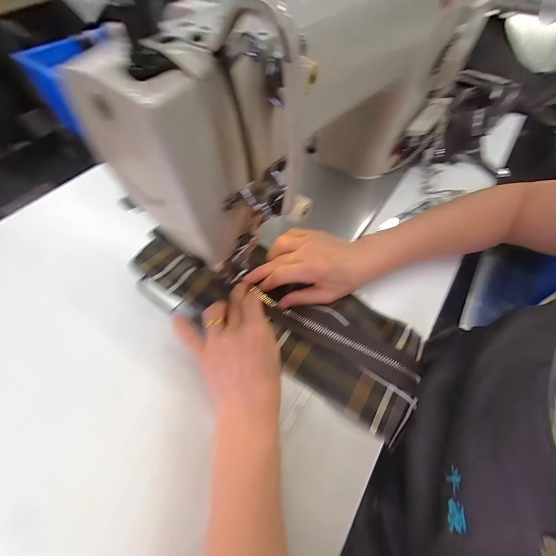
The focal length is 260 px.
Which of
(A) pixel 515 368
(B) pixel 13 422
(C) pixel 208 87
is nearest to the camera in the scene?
(C) pixel 208 87

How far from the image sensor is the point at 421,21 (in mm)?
336

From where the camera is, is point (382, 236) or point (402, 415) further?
point (382, 236)

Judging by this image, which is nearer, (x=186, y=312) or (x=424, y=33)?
(x=186, y=312)

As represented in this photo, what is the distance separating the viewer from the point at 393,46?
0.333m

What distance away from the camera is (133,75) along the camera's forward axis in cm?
10.7

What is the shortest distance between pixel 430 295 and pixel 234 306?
22.3cm

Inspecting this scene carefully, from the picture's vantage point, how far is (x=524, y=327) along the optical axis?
219 mm

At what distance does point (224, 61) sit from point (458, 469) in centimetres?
29.1

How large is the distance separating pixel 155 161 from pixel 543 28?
1.171 meters

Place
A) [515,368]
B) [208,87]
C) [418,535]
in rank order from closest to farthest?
[208,87] < [515,368] < [418,535]

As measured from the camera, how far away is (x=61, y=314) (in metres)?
0.295

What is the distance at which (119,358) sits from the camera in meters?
0.266

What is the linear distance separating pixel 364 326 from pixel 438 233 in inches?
5.77

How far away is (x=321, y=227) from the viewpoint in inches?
19.13

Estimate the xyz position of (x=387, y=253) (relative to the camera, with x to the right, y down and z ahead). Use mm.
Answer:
(125, -27, 299)

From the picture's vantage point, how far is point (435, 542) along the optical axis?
189 mm

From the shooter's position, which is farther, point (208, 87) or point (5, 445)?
point (5, 445)

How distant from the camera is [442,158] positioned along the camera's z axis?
439mm

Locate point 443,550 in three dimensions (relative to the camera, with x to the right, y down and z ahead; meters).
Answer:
(0.111, 0.183, 0.177)

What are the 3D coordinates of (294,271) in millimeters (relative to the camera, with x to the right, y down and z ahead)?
(17, -7, 263)

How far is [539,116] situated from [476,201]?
45.3 cm

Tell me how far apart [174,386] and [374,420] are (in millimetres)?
186
